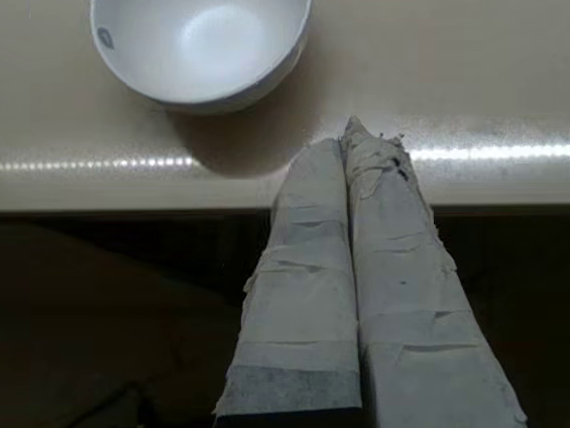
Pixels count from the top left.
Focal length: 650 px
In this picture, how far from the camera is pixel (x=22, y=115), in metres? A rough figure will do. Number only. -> 0.40
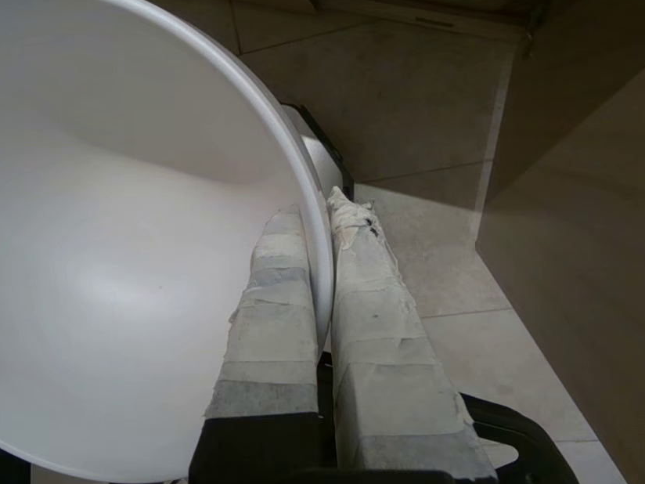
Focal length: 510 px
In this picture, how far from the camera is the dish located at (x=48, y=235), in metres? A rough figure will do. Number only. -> 0.19
